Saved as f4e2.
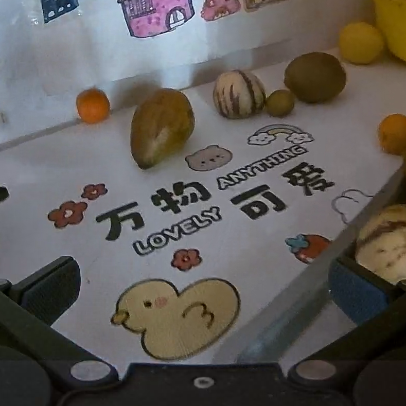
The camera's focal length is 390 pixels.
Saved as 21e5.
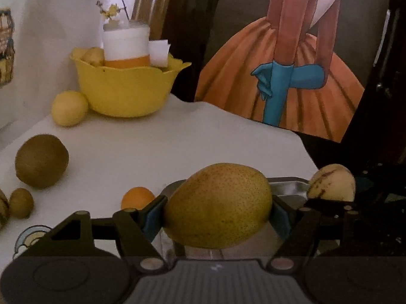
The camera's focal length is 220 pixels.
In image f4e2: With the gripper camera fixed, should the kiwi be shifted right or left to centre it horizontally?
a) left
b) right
a) left
